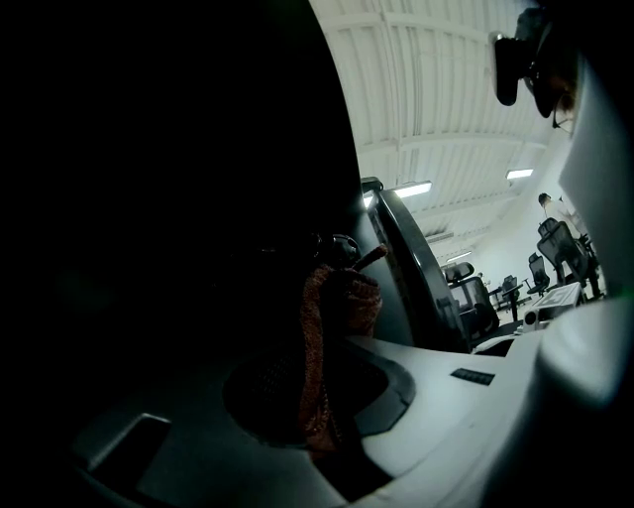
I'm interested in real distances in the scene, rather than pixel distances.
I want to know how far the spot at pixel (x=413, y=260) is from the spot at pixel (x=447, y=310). 0.07 meters
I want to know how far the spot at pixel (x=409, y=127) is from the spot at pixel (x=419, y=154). 0.46 meters
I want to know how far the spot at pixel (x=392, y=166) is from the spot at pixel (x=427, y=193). 1.13 meters
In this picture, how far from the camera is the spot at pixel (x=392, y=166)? 1.88 meters
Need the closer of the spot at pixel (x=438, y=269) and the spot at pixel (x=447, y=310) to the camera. The spot at pixel (x=447, y=310)
